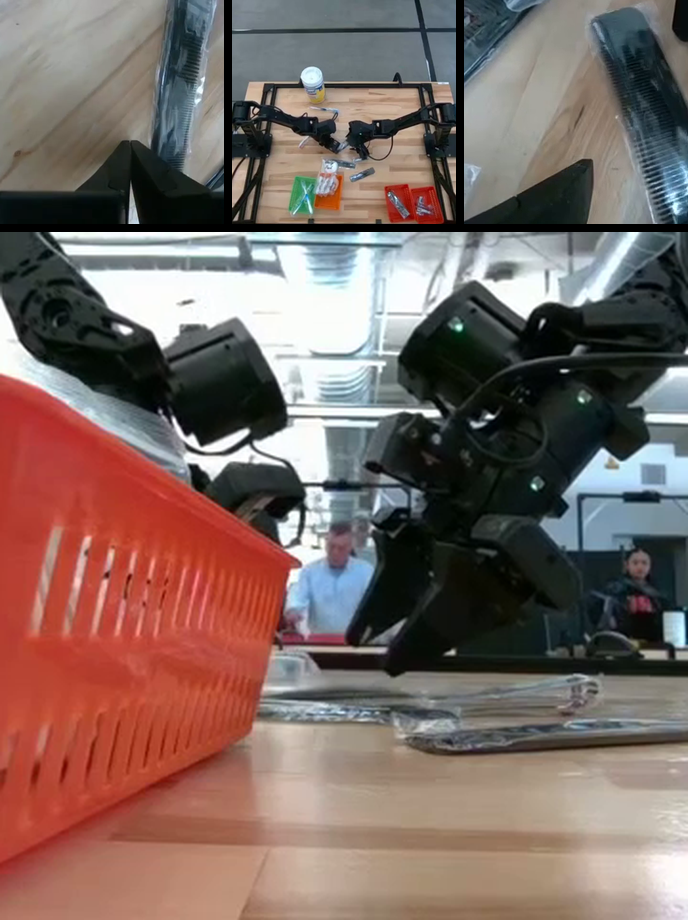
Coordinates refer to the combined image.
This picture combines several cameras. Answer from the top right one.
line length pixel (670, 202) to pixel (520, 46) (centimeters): 9.5
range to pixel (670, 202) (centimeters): 12.3
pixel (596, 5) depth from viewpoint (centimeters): 15.4
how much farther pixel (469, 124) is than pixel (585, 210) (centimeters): 3.7
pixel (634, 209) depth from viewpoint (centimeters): 12.3
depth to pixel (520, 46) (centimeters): 14.6
